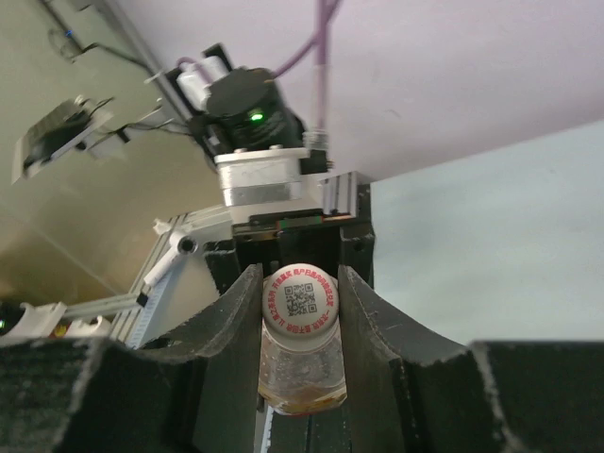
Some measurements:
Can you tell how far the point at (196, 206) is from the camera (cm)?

Close to 107.0 cm.

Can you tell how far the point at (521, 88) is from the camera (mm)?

Somewhere near 697 mm.

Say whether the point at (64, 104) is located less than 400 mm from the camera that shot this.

No

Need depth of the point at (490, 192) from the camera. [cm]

The point at (490, 192) sits about 66.1 cm away.

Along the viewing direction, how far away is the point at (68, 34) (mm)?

654 mm.

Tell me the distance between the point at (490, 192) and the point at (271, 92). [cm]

Estimated: 53.7 cm.

